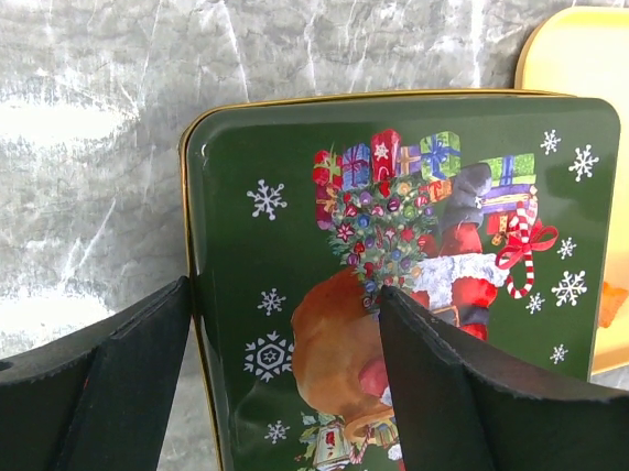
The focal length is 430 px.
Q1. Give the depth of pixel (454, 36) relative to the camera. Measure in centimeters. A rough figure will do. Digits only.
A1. 22

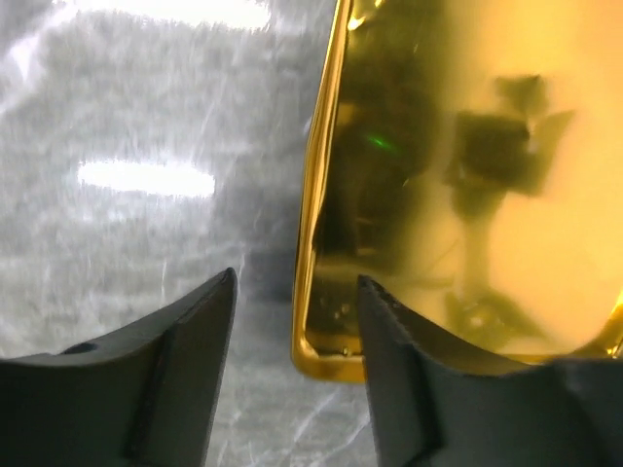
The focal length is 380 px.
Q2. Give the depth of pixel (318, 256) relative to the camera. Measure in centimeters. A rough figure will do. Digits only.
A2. 16

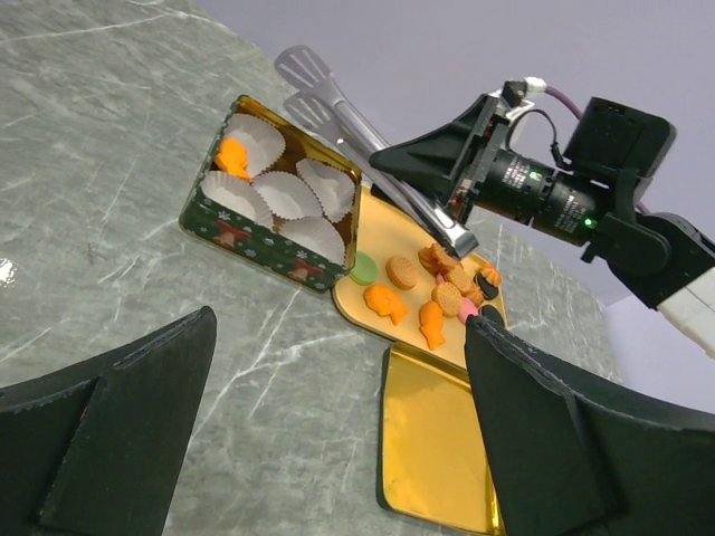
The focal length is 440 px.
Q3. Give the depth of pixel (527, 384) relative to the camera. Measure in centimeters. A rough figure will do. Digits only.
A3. 9

